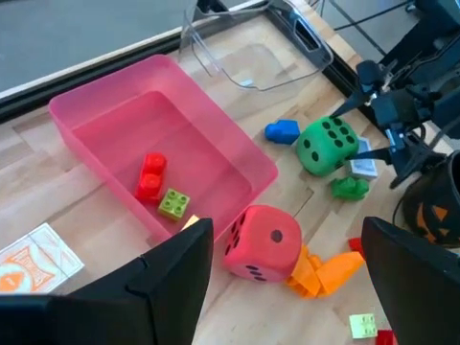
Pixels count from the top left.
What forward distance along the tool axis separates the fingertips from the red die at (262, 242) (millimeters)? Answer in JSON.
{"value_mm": 233}
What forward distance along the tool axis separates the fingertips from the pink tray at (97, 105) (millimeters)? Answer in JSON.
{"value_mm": 336}
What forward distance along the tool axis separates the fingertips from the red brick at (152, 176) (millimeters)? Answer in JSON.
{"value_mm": 280}
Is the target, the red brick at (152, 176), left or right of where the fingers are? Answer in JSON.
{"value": "left"}
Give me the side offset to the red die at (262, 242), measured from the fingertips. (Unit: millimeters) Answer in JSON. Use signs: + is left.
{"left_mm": 11}
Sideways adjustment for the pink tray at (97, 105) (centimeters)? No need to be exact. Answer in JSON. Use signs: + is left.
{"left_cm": 24}
